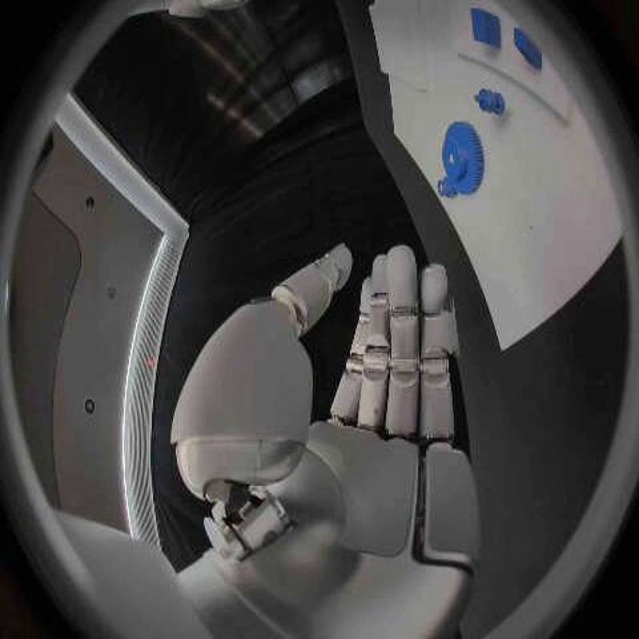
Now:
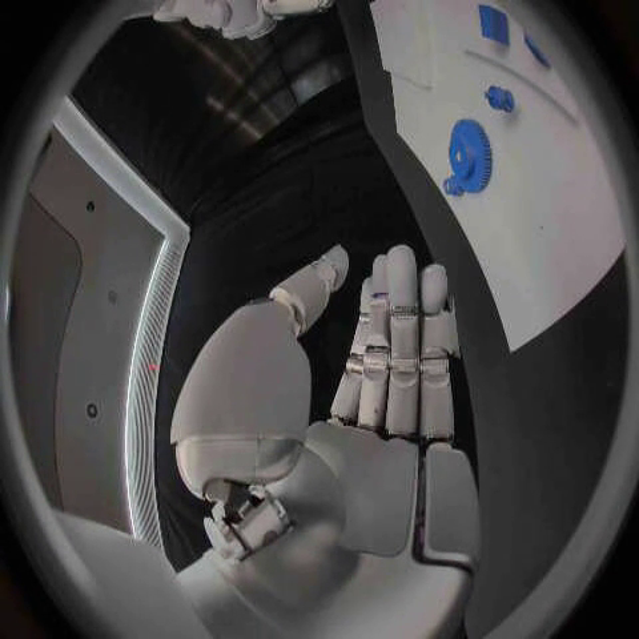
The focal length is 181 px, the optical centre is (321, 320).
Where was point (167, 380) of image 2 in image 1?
[165, 378]
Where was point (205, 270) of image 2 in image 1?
[204, 268]
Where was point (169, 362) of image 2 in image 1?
[168, 361]
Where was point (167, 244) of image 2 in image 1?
[165, 241]
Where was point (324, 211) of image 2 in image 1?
[322, 210]
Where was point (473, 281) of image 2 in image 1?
[466, 281]
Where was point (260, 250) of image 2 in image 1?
[258, 249]
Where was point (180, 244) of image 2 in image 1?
[179, 241]
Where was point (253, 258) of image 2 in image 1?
[252, 257]
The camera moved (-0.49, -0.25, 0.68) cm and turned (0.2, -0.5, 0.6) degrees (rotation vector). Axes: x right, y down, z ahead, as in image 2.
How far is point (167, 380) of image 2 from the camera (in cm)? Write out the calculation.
Match in image 1: (165, 378)
Lens distortion: too large to triangulate
Depth: about 115.0 cm
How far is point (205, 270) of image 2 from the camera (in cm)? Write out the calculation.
Match in image 1: (204, 268)
Lens distortion: too large to triangulate
Depth: about 121.6 cm
